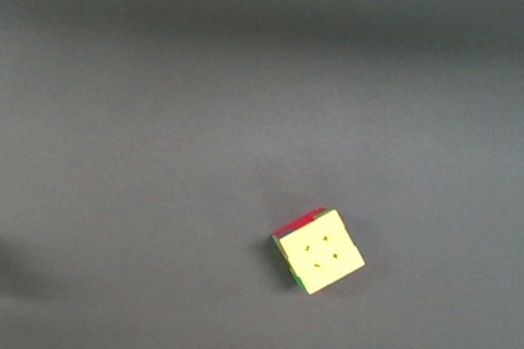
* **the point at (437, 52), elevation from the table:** 0 millimetres
